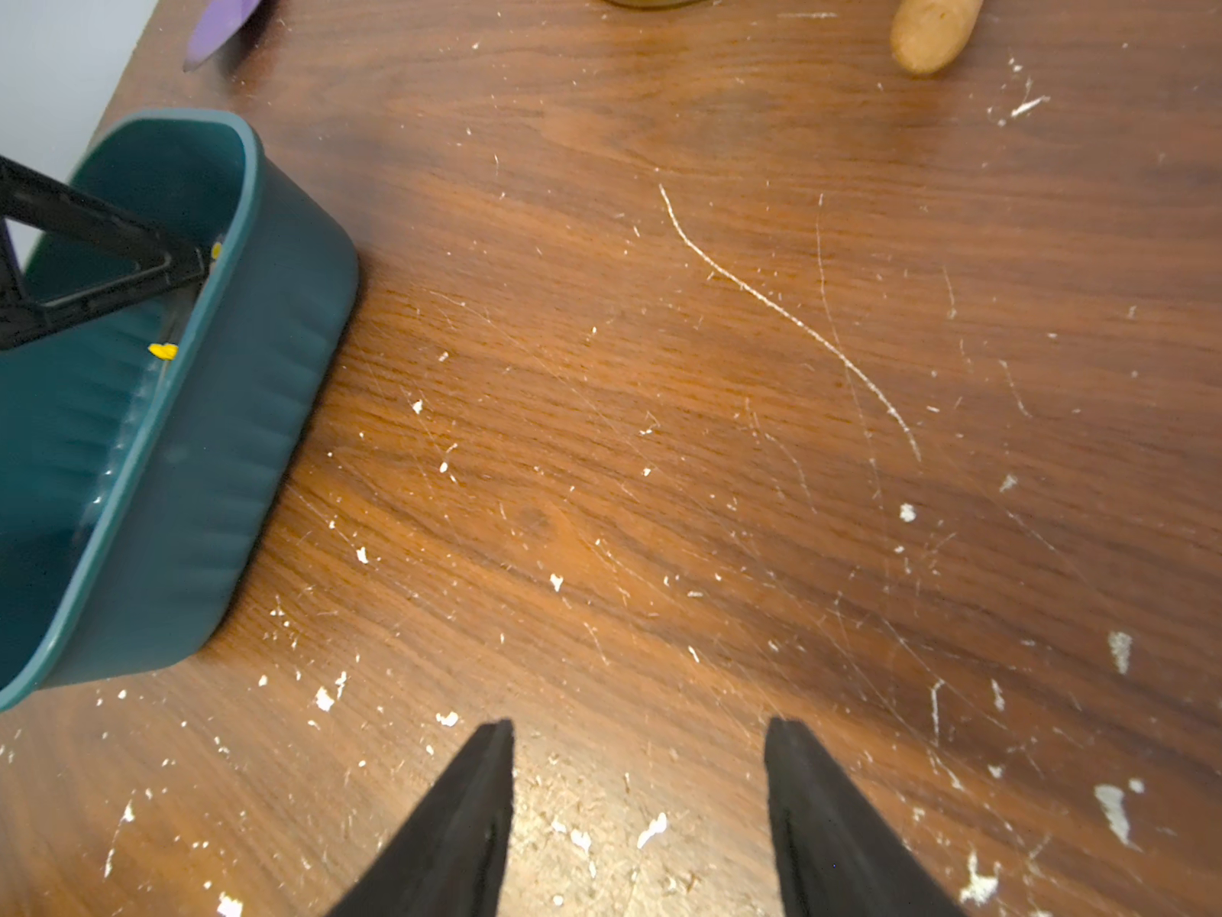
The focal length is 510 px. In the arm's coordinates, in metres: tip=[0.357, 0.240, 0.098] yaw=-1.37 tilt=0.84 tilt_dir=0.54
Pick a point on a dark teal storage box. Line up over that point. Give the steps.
Dark teal storage box: pixel (41, 542)
Spot straight below the gripper: (717, 710)
Offset right in the picture ≈ -0.365 m
Offset up in the picture ≈ 0.065 m
Picture right, in the arm's axes = (cos(yaw), sin(yaw)) = (cos(-1.37), sin(-1.37)) = (0.199, -0.980)
Picture up, in the arm's axes = (-sin(yaw), cos(yaw)) = (0.980, 0.199)
Move = offset right · picture right + offset up · picture up = -0.365 · (0.199, -0.980) + 0.065 · (0.980, 0.199) = (-0.009, 0.371) m
New position = tip + move = (0.357, 0.240) + (-0.009, 0.371) = (0.348, 0.611) m
Length of the move = √((-0.009)² + 0.371²) = 0.371 m
Already lined up (within 0.02 m)? 0.371 ≥ 0.02, so no
